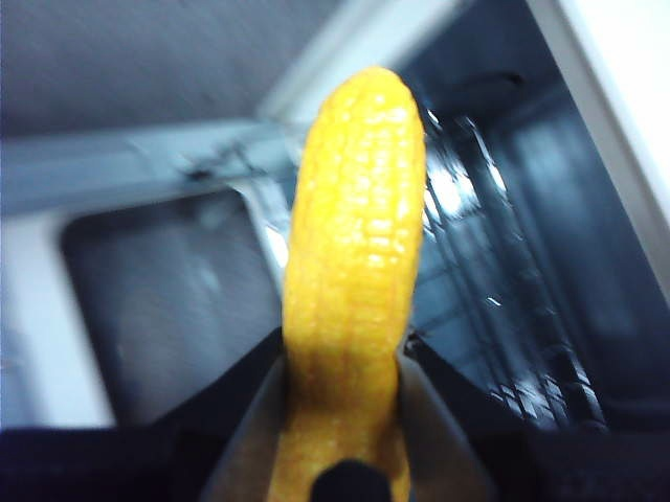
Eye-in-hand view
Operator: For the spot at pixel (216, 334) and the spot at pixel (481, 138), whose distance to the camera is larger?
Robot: Looks like the spot at pixel (481, 138).
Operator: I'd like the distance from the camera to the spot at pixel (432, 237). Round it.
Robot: The depth is 34 cm.
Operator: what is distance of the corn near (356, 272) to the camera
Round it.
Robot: Roughly 10 cm from the viewpoint.
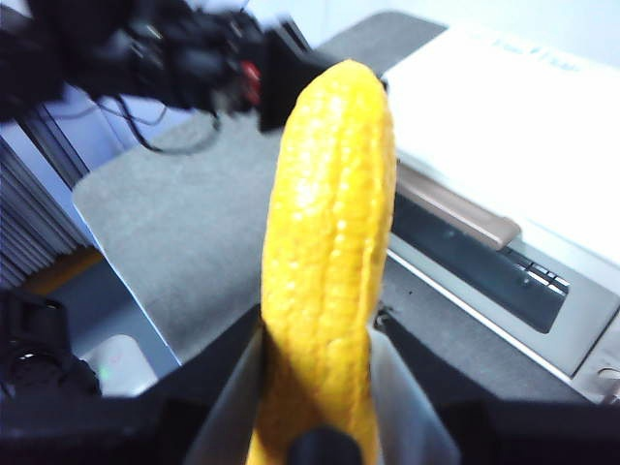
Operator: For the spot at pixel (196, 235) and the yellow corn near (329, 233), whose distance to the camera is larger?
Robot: Looks like the spot at pixel (196, 235).
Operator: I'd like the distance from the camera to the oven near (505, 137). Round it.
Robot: The depth is 37 cm.
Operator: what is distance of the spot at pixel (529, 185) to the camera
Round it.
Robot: Roughly 33 cm from the viewpoint.
